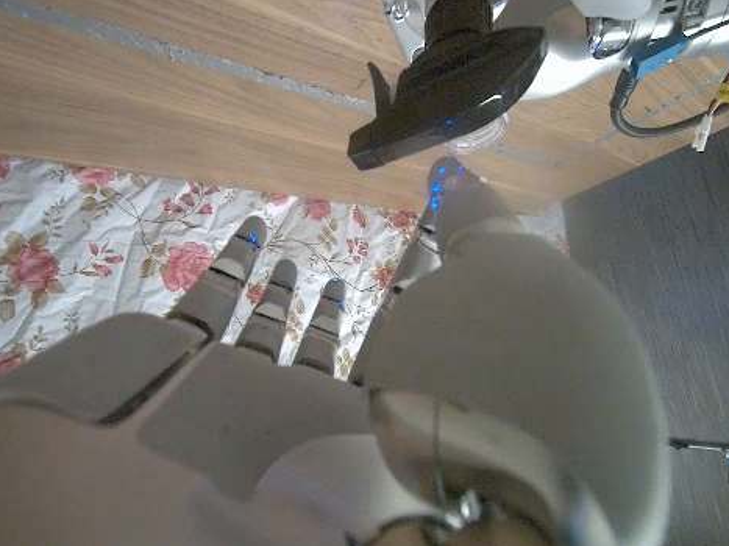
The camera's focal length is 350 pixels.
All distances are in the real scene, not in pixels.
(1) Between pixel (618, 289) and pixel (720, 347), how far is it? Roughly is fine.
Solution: 0.4 m
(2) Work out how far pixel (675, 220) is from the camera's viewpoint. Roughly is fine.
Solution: 1.6 m
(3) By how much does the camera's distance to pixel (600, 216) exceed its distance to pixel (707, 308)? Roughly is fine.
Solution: 0.3 m
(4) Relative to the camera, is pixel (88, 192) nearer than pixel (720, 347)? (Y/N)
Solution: Y
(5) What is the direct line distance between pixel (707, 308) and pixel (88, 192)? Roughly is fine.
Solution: 2.2 m
